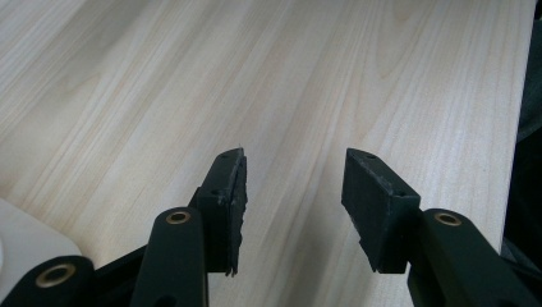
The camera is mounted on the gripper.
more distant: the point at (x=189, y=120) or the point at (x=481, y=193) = The point at (x=189, y=120).
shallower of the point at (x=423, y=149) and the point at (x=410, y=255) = The point at (x=410, y=255).
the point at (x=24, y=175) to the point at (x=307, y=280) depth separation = 3.6 cm.
